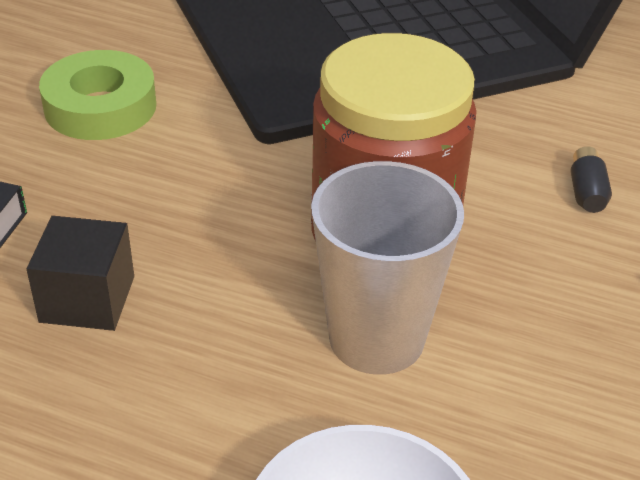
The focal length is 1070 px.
<question>How much more distant than the cube at [81, 272] is the plug at [590, 180]?
(a) 46 millimeters (b) 87 millimeters (c) 24 millimeters</question>
<answer>(b) 87 millimeters</answer>
<question>How much more distant than the cup at [382, 288] is the spot at [520, 166]?
(a) 272 millimeters (b) 167 millimeters</question>
<answer>(b) 167 millimeters</answer>
<question>How much more distant than the spot at [163, 427] is the spot at [298, 129]?
(a) 272 millimeters (b) 151 millimeters</question>
<answer>(b) 151 millimeters</answer>
<question>Guess how far the spot at [360, 267] is from the lens.
(a) 695 millimeters (b) 1092 millimeters (c) 442 millimeters (d) 282 millimeters</question>
<answer>(c) 442 millimeters</answer>
<question>Please tell me the depth of the spot at [167, 463] as seen from the camera.
(a) 459 millimeters (b) 795 millimeters</question>
<answer>(a) 459 millimeters</answer>
